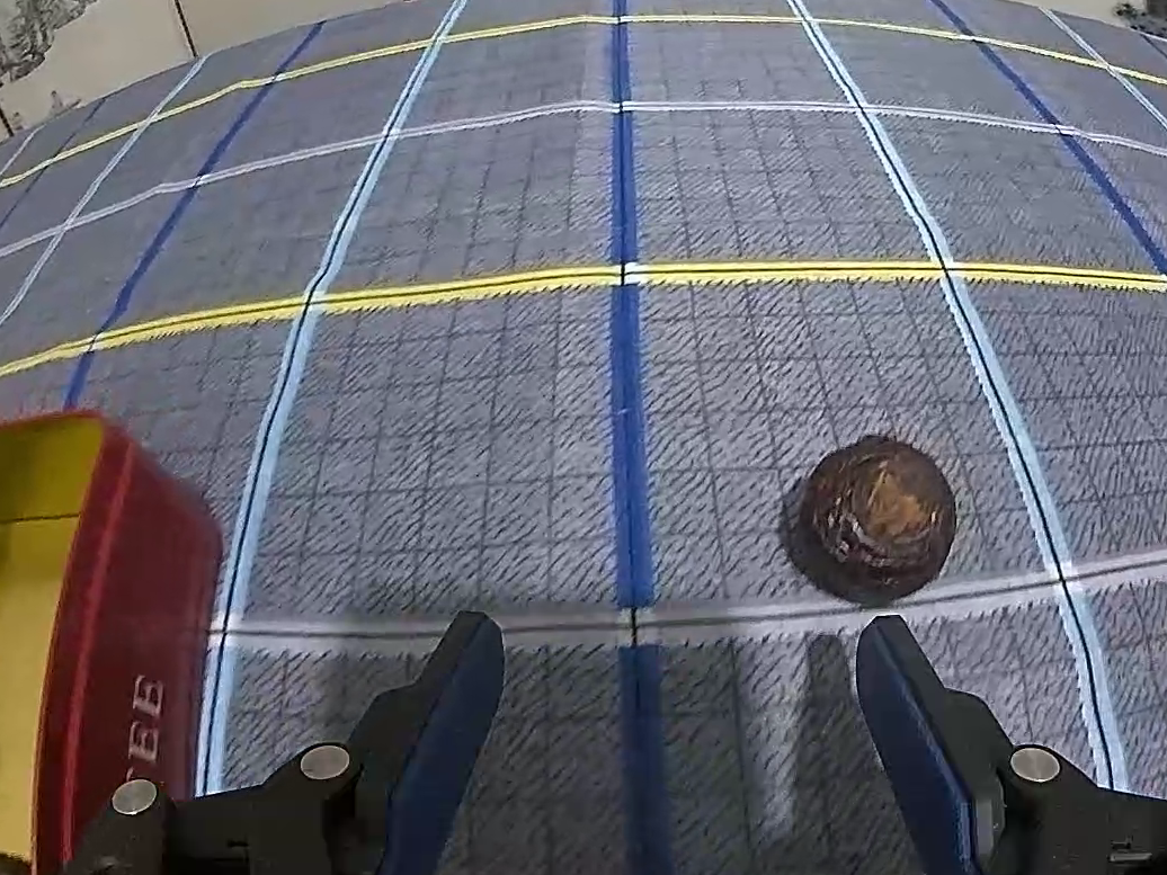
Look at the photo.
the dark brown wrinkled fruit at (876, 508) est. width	34 mm.
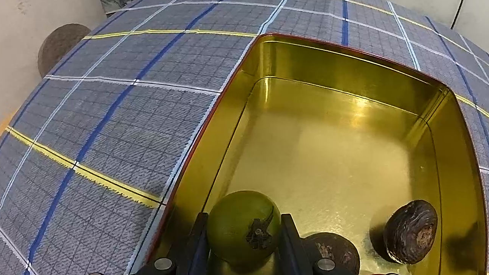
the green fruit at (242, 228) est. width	33 mm.
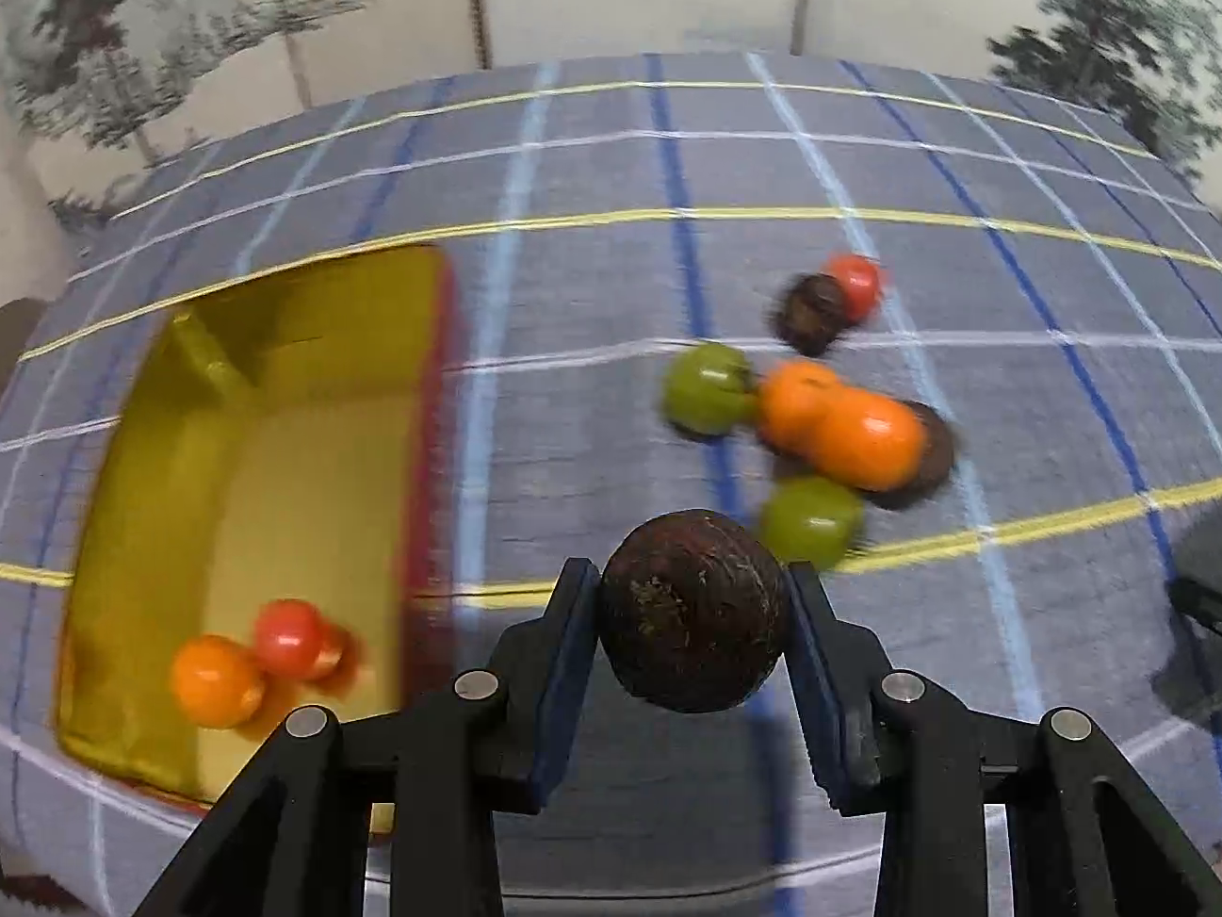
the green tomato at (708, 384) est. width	35 mm.
